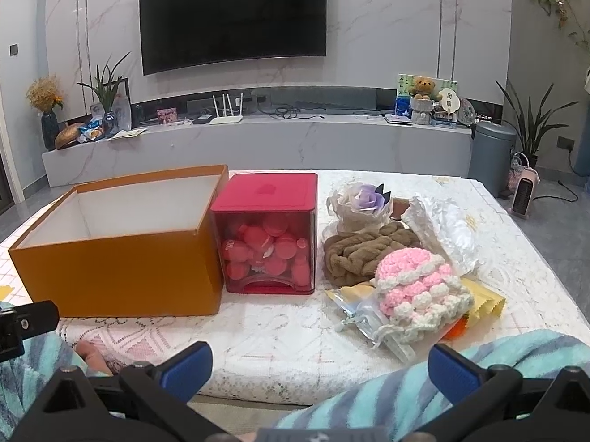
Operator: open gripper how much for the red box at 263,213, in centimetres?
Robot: For the red box at 263,213, the width is 11.5 cm.
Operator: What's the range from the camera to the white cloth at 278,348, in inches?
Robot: The white cloth at 278,348 sits 13.5 in from the camera.
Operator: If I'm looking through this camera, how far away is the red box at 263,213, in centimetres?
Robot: Measured from the camera, the red box at 263,213 is 35.7 cm away.
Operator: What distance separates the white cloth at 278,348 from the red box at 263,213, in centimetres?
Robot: The estimated distance from the red box at 263,213 to the white cloth at 278,348 is 14.5 cm.
